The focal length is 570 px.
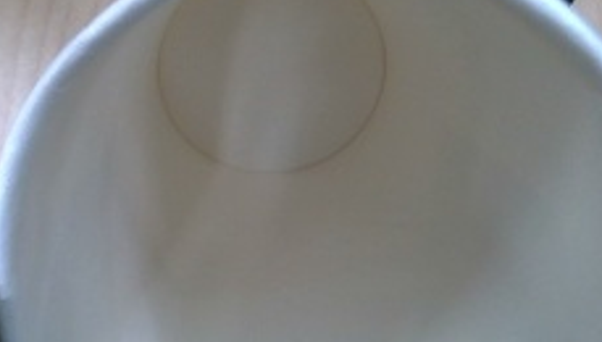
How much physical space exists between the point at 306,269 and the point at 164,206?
0.033 metres

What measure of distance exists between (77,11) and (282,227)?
117 mm

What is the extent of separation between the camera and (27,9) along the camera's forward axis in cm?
18.8

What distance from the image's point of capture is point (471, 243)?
9.5 cm

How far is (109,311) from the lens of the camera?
0.086m

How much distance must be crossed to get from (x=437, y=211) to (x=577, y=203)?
28 mm

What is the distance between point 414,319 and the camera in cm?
9.9

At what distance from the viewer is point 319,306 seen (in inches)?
4.46

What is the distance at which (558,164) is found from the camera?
0.079 m

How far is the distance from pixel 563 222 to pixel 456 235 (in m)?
0.021

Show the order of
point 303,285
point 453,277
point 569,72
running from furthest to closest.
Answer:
point 303,285
point 453,277
point 569,72

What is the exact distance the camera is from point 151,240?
0.355ft

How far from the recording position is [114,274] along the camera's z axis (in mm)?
90

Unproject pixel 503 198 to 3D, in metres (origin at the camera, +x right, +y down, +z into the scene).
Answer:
(0.029, 0.004, 0.090)

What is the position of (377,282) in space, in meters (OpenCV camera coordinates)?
(0.013, 0.020, 0.109)

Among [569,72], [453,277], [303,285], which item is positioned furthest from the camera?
[303,285]

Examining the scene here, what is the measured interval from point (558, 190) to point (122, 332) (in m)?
0.066

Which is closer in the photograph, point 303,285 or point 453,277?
point 453,277

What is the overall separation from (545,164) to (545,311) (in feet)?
0.065

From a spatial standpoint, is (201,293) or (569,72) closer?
(569,72)

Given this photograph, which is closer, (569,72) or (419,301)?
(569,72)

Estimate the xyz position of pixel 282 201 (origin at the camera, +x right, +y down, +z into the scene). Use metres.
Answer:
(-0.005, 0.007, 0.143)

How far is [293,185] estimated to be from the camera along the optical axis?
146 millimetres
